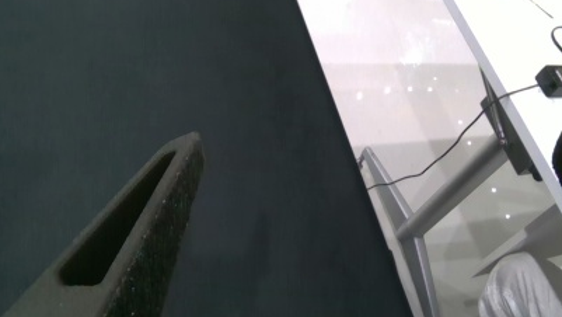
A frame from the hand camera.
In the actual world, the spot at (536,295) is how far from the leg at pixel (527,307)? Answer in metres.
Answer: 0.031
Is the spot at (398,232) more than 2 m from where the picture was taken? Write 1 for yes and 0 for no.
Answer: 0
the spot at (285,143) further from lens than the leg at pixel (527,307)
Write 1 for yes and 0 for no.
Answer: 0
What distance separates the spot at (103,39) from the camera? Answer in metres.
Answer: 0.582
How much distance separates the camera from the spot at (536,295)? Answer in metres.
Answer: 0.784
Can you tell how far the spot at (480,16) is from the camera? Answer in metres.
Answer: 0.806
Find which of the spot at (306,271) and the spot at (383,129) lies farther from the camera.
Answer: spot at (383,129)
